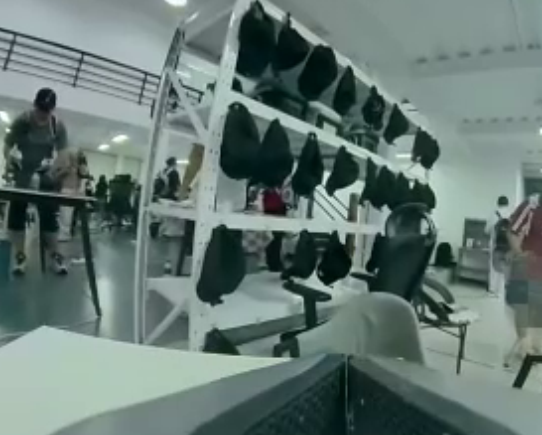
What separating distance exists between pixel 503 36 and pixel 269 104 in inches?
98.44

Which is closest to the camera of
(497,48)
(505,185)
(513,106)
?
(497,48)

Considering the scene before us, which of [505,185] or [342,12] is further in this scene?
[505,185]

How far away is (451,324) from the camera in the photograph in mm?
1833

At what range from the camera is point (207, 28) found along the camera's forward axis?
1.290m

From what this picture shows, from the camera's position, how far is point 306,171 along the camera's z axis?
1.242m

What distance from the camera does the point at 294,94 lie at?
142.8cm

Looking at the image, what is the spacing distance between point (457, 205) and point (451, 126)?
1.583 m

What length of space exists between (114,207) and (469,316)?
21.348 feet

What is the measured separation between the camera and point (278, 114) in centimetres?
115.7

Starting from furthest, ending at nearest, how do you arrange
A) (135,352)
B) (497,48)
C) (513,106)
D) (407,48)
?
1. (513,106)
2. (407,48)
3. (497,48)
4. (135,352)

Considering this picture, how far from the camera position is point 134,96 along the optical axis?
652.4cm

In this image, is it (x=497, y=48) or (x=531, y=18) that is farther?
(x=497, y=48)

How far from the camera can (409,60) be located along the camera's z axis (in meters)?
2.938

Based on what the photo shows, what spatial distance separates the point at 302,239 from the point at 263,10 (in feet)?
3.045

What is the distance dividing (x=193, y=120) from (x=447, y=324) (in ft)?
6.773

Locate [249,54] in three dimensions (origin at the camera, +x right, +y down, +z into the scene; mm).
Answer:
(-97, -577, 1008)

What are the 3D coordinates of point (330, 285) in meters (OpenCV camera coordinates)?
(0.291, 0.344, 1.471)

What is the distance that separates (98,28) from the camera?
557.6 cm

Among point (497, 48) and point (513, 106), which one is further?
point (513, 106)

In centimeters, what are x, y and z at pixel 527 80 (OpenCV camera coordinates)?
(291.5, -165.3, 248.8)

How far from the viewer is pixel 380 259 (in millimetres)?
1169

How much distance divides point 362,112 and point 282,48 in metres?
0.729
